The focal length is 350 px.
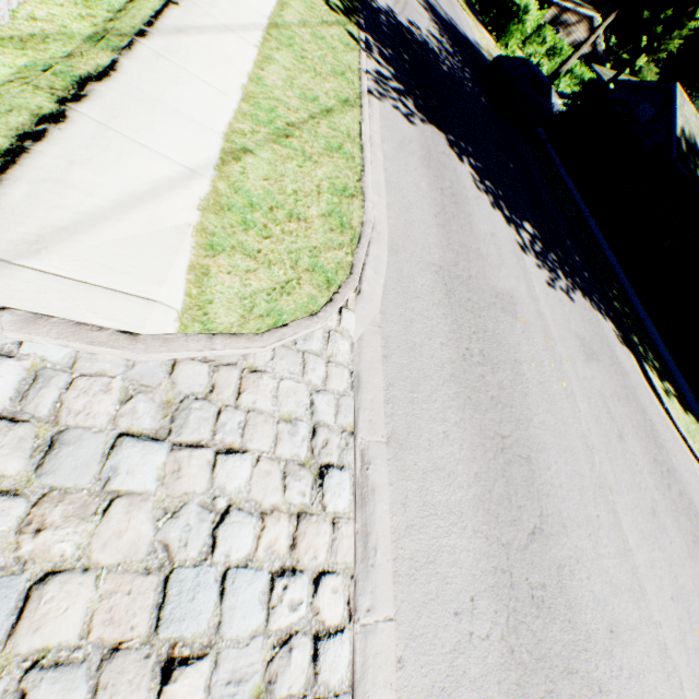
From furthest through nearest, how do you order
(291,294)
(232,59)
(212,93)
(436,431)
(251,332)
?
1. (232,59)
2. (212,93)
3. (436,431)
4. (291,294)
5. (251,332)

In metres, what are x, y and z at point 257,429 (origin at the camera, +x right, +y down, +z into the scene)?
(-0.71, 0.62, 2.70)

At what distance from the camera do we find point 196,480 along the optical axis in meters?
2.31

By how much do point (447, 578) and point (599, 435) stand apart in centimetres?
455

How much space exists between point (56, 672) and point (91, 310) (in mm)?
1967

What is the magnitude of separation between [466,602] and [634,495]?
4486 millimetres

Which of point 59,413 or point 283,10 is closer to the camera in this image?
point 59,413

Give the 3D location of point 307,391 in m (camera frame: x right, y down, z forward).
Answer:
(-0.38, 0.38, 3.12)

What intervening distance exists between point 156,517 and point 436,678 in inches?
93.2

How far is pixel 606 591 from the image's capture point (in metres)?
4.20

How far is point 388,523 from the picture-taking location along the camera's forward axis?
9.75 ft

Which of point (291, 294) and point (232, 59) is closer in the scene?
point (291, 294)

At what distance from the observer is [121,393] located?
2.30 m

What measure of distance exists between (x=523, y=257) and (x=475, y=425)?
5504mm

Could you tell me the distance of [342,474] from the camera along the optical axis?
2939 millimetres

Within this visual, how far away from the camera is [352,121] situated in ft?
19.9

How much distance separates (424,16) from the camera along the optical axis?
50.3ft

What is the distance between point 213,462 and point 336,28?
382 inches

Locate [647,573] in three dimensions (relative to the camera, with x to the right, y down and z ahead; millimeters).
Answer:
(4145, 3126, 4867)

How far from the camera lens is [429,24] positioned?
1521 centimetres

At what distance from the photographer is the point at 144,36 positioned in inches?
159

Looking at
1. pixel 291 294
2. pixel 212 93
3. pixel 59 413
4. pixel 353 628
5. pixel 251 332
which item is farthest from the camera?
pixel 212 93

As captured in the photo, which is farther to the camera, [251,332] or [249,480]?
[251,332]
